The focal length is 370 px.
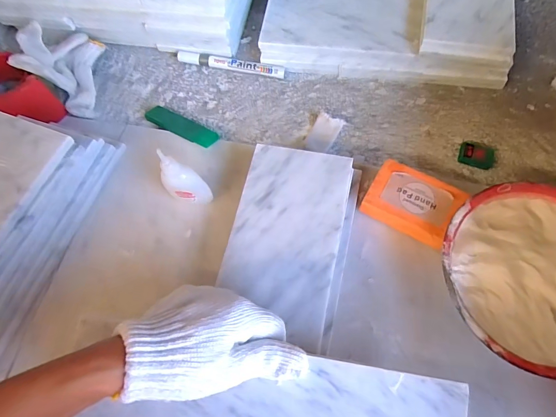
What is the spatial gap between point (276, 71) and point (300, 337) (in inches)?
13.09

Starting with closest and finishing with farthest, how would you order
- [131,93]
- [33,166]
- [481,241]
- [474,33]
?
1. [481,241]
2. [33,166]
3. [474,33]
4. [131,93]

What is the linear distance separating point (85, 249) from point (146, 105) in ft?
0.663

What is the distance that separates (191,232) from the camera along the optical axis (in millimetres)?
406

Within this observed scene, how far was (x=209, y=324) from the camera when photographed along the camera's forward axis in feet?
0.839

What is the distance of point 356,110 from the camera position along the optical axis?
0.462 m

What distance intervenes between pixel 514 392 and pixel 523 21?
47.7 cm

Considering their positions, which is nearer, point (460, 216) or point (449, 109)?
point (460, 216)

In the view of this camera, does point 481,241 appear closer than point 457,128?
Yes

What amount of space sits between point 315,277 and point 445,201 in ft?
0.497

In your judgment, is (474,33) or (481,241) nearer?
(481,241)

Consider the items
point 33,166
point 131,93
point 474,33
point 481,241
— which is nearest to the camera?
point 481,241

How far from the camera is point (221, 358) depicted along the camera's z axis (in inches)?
9.83

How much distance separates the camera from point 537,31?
1.602 ft

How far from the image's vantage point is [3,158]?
0.384 metres

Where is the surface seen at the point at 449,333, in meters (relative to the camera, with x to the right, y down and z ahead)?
(0.161, 0.117, 0.338)

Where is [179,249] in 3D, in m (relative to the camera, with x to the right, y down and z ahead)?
(-0.103, 0.043, 0.399)

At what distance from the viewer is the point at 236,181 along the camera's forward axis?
428 millimetres

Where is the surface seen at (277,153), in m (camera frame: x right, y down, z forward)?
(0.000, -0.057, 0.389)

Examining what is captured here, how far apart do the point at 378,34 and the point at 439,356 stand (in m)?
0.376

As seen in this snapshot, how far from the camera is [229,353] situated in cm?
25.4

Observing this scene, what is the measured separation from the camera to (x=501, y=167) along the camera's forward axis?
41.5 centimetres

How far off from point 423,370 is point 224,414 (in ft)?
0.592
